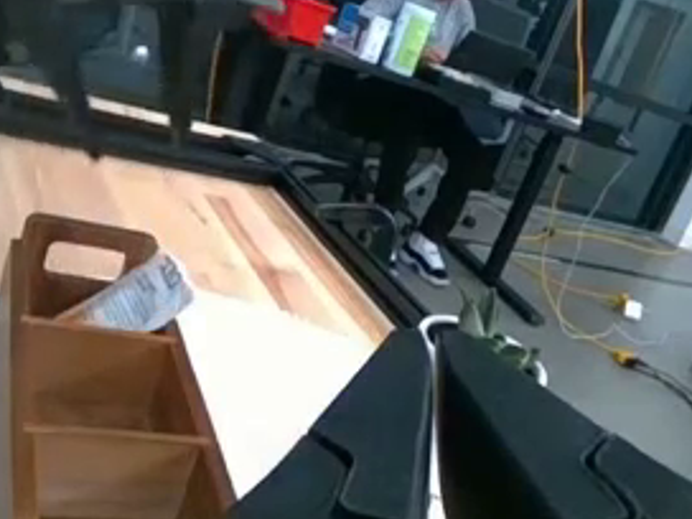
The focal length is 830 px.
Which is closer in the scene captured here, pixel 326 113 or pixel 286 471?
pixel 286 471

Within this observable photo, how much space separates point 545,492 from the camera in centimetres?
6.4

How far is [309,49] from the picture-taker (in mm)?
2686

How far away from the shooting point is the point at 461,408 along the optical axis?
8.5cm

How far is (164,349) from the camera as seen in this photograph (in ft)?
1.271

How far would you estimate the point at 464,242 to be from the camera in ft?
12.160

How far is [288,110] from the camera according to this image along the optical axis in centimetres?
333.8

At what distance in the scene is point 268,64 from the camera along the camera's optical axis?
3080mm

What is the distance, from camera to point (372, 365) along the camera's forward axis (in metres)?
0.093

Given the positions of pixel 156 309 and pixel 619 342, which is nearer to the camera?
pixel 156 309

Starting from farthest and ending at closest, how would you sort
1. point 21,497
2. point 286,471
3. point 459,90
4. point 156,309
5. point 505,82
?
point 505,82 → point 459,90 → point 156,309 → point 21,497 → point 286,471

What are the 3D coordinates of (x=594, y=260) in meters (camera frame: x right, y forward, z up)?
(1.321, 4.350, -0.004)

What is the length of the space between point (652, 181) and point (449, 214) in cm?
211.1

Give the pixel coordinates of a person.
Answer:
(431, 3)

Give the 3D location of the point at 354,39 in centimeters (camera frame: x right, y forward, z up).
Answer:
(3.3, 284.7, 77.2)

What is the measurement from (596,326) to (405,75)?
1410 mm

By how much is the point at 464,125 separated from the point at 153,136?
2.632m

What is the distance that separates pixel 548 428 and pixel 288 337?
0.479 meters
